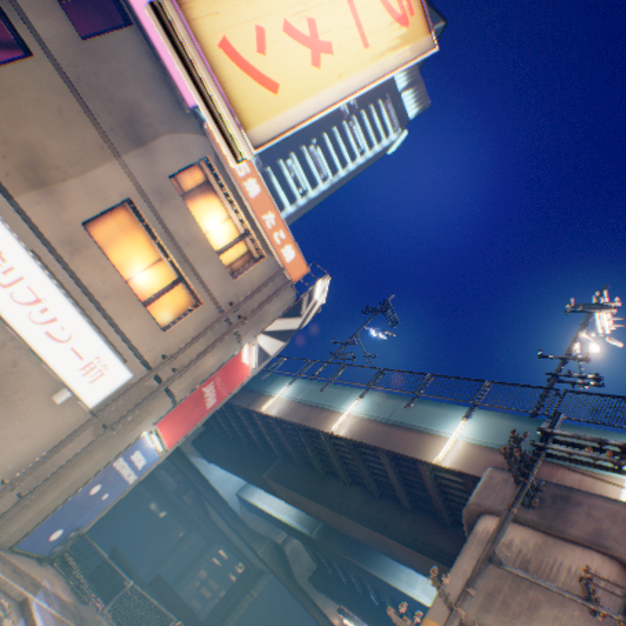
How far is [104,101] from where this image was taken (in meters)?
13.3

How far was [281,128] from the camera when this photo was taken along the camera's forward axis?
4.44 metres

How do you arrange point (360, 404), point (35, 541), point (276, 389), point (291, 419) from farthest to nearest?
point (276, 389) → point (291, 419) → point (360, 404) → point (35, 541)

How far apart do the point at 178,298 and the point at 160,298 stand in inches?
34.9

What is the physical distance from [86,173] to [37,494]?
8639 millimetres

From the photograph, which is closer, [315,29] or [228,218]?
[315,29]

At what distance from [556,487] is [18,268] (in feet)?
46.5

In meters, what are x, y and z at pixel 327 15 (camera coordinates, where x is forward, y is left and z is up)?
(4.81, -0.17, 2.98)

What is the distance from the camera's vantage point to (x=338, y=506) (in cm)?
1816

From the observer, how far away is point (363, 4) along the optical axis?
514 cm

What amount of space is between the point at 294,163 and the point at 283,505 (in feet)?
125

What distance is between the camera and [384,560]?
820 inches

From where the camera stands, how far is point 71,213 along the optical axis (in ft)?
41.4

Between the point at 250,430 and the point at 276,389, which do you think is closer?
the point at 276,389

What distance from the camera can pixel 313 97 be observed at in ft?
15.4

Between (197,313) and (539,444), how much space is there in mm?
10746

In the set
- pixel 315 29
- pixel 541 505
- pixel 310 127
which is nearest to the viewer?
pixel 315 29

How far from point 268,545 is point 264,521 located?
3460 mm

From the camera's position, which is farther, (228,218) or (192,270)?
(228,218)

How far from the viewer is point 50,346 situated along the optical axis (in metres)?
12.0

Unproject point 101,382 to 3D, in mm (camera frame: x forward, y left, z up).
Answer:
(12686, 5907, -2032)

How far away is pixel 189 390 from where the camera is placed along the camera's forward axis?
14.9 metres

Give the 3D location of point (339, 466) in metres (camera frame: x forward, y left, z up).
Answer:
(18.68, -1.20, -6.79)
